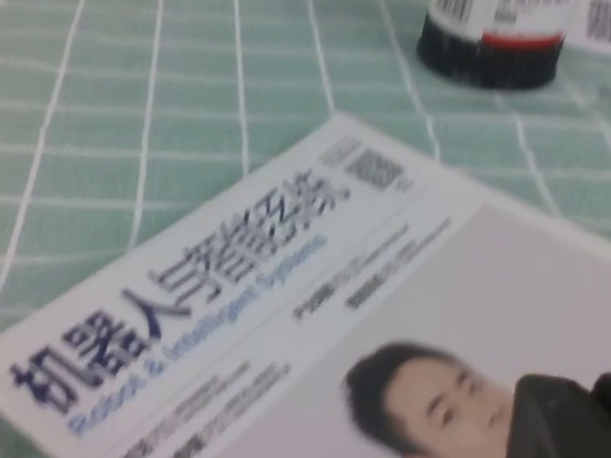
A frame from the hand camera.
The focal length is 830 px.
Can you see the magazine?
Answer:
yep
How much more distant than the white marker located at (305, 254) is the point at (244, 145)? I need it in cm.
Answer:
no white marker in view
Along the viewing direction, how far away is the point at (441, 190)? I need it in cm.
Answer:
37.1 cm
